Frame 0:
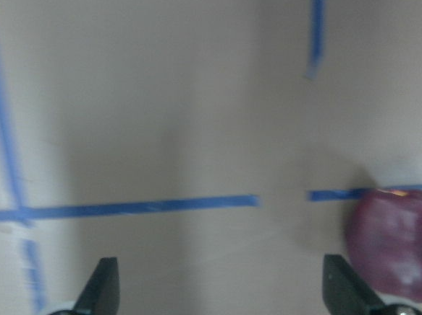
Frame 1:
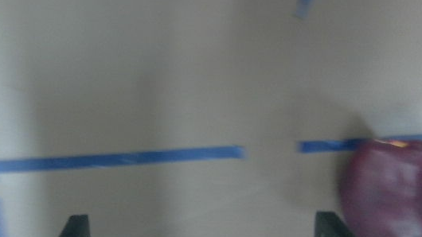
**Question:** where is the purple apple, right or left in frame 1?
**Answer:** right

